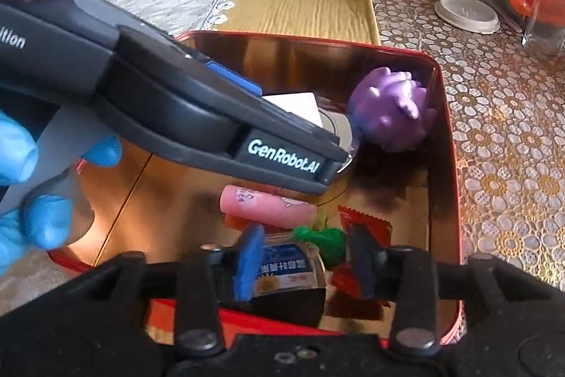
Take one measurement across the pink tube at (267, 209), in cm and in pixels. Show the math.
Real size ≈ 5.3 cm
Endpoints: (220, 198), (314, 220)
Size in pixels = sqrt((314 - 220)^2 + (220 - 198)^2) = 97 px
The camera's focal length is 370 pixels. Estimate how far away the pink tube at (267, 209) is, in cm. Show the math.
Distance from the camera = focal length * real size / size in pixels = 370 * 5.3 / 97 = 20.2 cm
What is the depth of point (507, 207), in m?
0.221
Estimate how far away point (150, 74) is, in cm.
7.4
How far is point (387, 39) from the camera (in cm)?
36.3
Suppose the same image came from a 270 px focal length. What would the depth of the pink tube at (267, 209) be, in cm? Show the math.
Distance from the camera = focal length * real size / size in pixels = 270 * 5.3 / 97 = 14.8 cm
